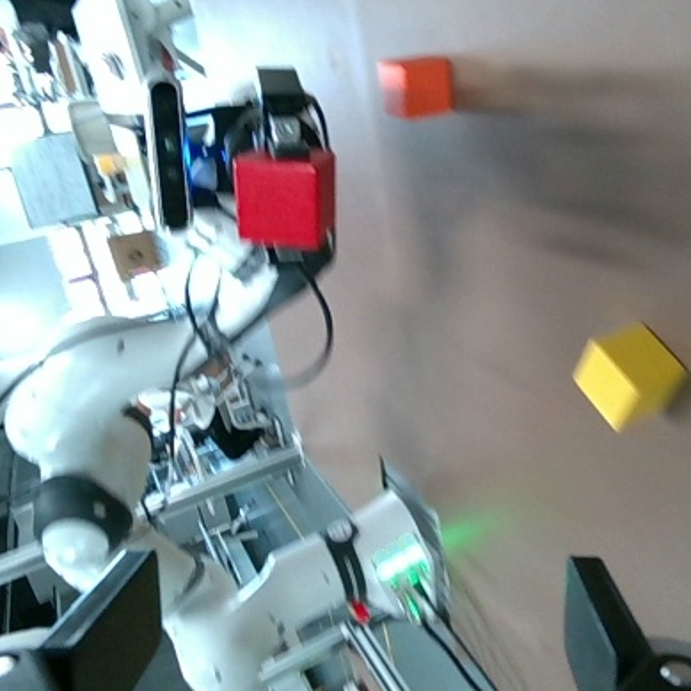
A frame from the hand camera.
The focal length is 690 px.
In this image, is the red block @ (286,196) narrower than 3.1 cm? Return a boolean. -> false
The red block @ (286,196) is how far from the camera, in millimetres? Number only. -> 479
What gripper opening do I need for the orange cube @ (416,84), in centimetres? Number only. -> 6.4
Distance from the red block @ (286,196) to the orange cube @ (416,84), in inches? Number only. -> 8.6
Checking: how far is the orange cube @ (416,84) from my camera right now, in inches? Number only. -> 24.8
